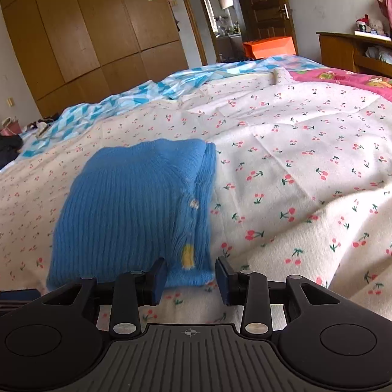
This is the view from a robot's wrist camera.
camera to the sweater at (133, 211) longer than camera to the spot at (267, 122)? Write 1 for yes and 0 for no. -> 0
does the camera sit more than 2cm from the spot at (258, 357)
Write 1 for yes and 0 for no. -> 1
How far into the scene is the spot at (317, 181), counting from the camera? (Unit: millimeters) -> 207mm
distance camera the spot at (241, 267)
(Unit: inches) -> 6.4in
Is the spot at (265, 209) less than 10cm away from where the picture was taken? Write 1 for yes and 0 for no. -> 0
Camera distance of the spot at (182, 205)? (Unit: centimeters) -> 18.9cm
